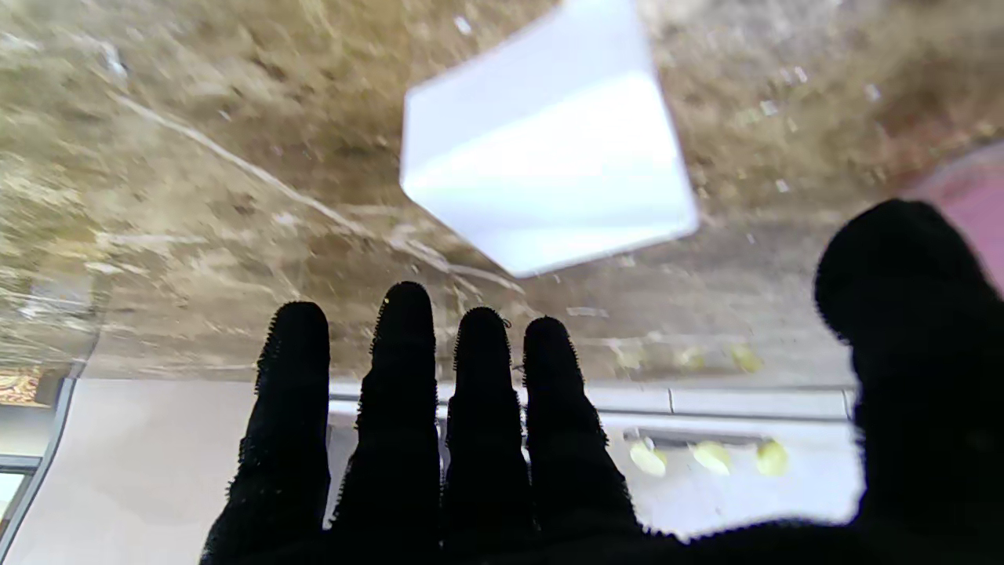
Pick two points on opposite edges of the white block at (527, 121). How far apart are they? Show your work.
Physical size ≈ 6.4 cm
Opposite edges: (505, 41), (568, 266)
Size in pixels = √((568 - 505)² + (266 - 41)²) = 234 px
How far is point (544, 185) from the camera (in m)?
0.10
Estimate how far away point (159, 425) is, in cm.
50.5
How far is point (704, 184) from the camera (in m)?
0.15
